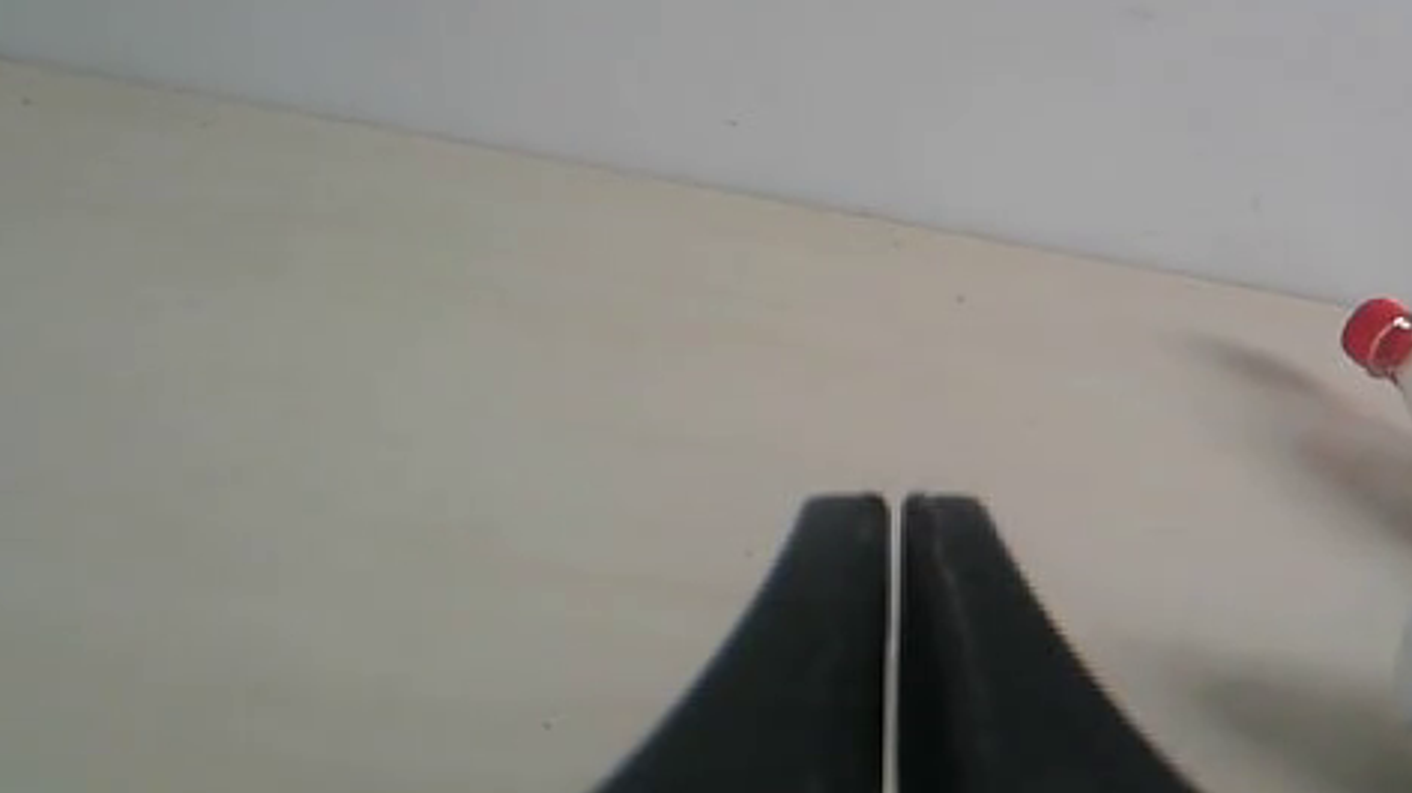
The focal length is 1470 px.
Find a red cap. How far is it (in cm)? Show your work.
Pixel: (1383, 333)
Opposite edges: (1354, 361), (1407, 308)
Size in the image = √((1407 - 1354)² + (361 - 308)²) = 75 px
True size ≈ 3.1 cm
Depth = focal length · true size / size in the image = 1470 · 3.1 / 75 = 60.8 cm
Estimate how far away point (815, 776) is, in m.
0.076
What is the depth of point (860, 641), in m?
0.091
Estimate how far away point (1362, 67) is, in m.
0.675
